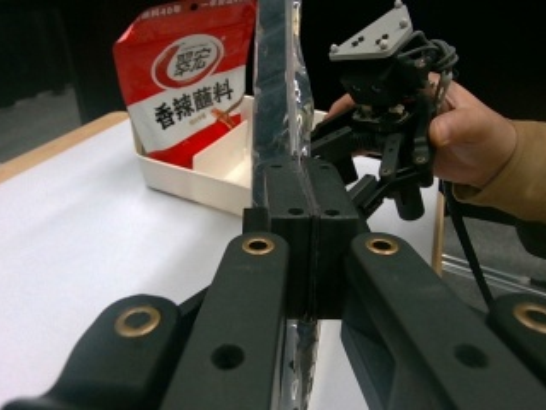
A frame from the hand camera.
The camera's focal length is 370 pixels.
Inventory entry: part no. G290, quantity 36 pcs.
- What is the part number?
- G290
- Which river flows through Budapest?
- The Danube flows through Budapest.
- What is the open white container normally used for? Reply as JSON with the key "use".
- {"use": "holding or storing small items"}
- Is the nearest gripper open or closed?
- The gripper is closed on a thin, shiny plastic package.
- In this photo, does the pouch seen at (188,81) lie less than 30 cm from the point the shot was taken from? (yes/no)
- No
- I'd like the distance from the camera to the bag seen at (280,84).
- 13 cm
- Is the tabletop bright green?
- No, it's white.
